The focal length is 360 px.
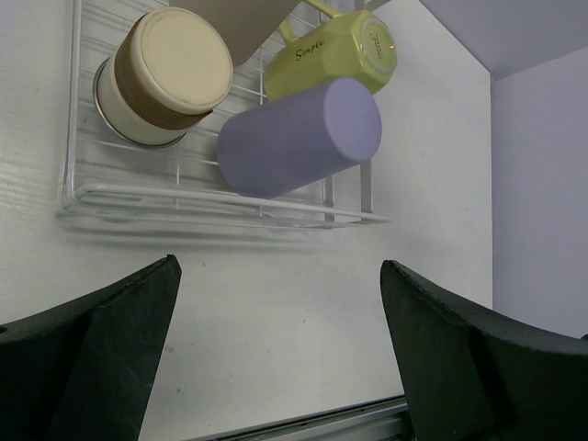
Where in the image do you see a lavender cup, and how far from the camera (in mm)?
[299, 138], 254 mm

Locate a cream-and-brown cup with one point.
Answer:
(175,64)

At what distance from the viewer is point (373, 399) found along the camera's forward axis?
506 mm

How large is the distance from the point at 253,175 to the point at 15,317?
207mm

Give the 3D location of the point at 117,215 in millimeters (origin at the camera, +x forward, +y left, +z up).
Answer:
(310, 152, 6)

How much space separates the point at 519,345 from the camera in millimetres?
63

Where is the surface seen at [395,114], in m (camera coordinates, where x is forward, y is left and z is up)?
(0.591, -0.170, 0.179)

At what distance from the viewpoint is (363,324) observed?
0.503 m

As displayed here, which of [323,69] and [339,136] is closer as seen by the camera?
[339,136]

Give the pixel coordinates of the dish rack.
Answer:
(139, 193)

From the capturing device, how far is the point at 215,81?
9.15 inches

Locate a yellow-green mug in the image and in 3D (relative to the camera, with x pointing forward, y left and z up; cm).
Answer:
(335, 50), at (29.5, -3.5, 14.2)

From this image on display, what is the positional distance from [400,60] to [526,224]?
1.561 ft

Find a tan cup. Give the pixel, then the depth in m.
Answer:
(221,22), 0.285 m

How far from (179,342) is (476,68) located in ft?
2.800

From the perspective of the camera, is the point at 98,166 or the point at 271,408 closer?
the point at 98,166

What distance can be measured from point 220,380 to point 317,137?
0.857 feet

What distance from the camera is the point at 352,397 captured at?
47.9 centimetres

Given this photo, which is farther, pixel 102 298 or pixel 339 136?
pixel 339 136

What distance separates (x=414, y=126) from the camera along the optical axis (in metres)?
0.626

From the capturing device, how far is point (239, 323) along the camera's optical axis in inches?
14.87

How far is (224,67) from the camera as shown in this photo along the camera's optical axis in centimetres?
23.7
